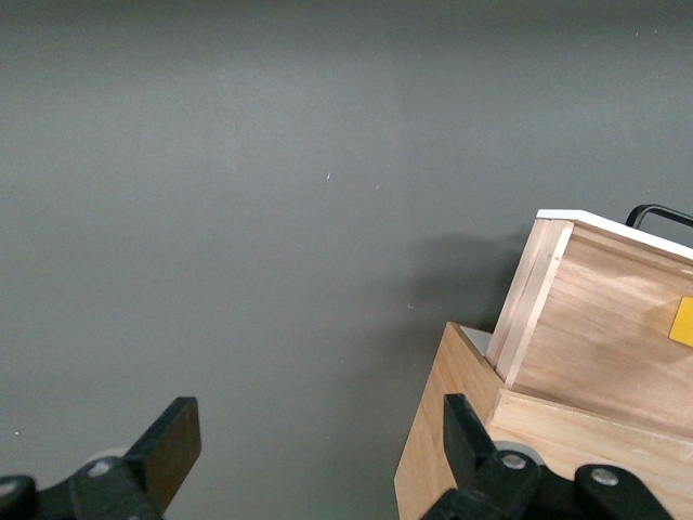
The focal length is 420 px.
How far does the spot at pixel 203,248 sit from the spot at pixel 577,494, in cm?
Roughly 52.6 cm.
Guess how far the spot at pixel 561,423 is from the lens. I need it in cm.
Roughly 37.5 cm.
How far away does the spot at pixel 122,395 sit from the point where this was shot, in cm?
Roughly 59.5 cm.
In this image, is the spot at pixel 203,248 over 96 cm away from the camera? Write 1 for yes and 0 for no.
0
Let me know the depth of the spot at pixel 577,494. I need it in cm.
Roughly 9.9 cm.
